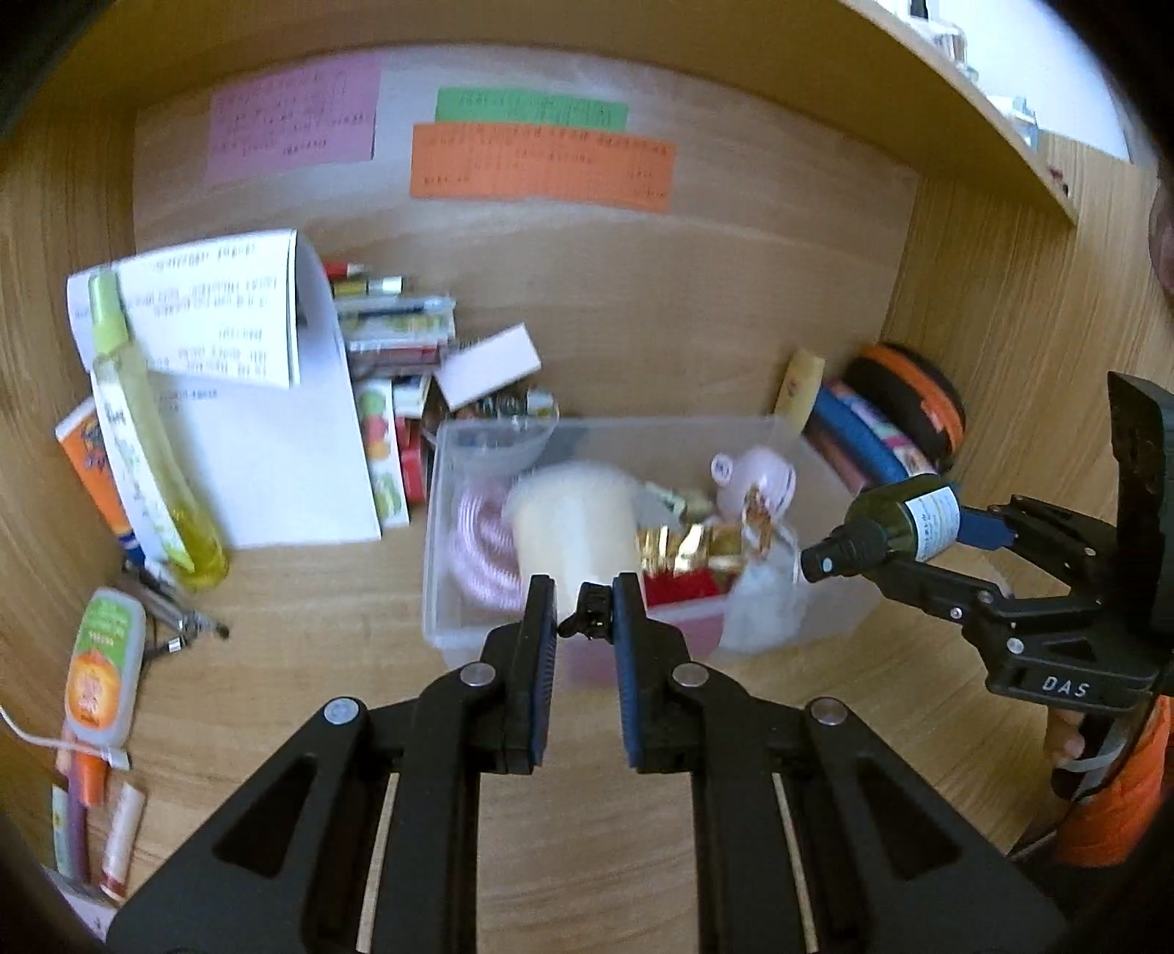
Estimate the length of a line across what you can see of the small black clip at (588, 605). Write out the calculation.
True size ~ 1.5 cm
Edges: (585, 636), (592, 582)
Apparent size = sqrt((592 - 585)**2 + (636 - 582)**2) = 54 px
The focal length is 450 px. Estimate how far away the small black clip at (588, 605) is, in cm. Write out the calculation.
Distance from the camera = focal length * true size / apparent size = 450 * 1.5 / 54 = 12.5 cm
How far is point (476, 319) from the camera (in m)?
0.346
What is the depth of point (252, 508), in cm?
24.6
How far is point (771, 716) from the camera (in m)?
0.069
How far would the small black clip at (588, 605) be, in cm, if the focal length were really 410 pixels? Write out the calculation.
Distance from the camera = focal length * true size / apparent size = 410 * 1.5 / 54 = 11.4 cm
